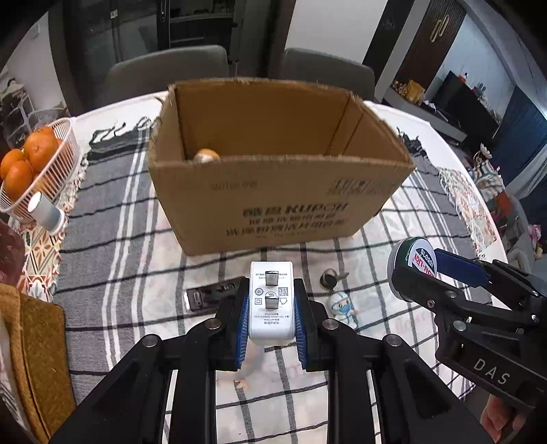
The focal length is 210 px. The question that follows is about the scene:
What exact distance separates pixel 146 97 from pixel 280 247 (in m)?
0.535

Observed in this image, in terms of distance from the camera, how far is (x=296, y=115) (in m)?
0.248

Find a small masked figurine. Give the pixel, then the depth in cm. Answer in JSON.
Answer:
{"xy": [342, 305], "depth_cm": 22.4}

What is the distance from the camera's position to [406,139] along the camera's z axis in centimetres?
47.7

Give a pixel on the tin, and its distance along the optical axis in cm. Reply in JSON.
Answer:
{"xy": [415, 263], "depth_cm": 12.1}

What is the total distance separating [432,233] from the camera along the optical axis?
33.7cm

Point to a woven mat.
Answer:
[37, 341]

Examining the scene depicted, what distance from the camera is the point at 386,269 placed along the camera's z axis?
28.2 centimetres

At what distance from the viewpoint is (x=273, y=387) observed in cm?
19.2

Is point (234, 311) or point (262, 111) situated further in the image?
point (262, 111)

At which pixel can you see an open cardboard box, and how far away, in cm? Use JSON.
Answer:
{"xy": [273, 204], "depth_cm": 17.5}

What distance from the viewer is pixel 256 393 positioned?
186 mm

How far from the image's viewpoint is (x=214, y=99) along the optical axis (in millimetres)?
202

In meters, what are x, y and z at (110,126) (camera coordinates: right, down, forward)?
(-0.380, -0.250, 0.340)

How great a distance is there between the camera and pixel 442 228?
351mm

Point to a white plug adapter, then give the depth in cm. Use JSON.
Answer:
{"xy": [271, 301], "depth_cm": 9.9}

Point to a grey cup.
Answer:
(46,212)

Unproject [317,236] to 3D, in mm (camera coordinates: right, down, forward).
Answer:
(58, 5, 260)

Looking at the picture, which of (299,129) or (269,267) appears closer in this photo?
(269,267)

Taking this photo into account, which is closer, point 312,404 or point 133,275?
point 312,404

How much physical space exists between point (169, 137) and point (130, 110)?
394 mm

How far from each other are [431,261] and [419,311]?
0.202 meters

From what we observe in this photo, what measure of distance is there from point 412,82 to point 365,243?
9.158ft
